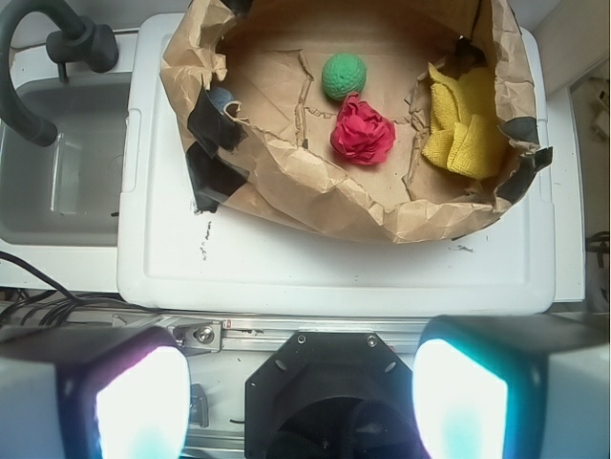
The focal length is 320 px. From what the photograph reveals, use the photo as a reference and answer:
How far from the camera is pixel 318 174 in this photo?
18.0 cm

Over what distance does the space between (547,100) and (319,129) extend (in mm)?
235

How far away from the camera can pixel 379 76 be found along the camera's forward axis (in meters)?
0.292

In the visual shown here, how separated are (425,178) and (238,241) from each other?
18.0 centimetres

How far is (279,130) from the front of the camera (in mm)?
285

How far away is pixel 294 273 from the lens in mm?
274

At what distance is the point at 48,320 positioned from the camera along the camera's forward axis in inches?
11.24

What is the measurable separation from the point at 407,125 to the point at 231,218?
0.604 ft

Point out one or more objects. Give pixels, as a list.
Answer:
- grey sink [67,163]
- dark curved faucet [84,46]

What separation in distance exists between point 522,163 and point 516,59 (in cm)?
7.6

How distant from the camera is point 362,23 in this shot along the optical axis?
282 millimetres

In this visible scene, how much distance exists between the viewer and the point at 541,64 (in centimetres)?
29.0

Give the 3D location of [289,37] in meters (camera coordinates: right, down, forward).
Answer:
(-0.001, -0.183, 0.287)

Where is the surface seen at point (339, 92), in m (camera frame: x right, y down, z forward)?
(0.043, -0.124, 0.273)

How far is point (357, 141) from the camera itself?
0.839 ft
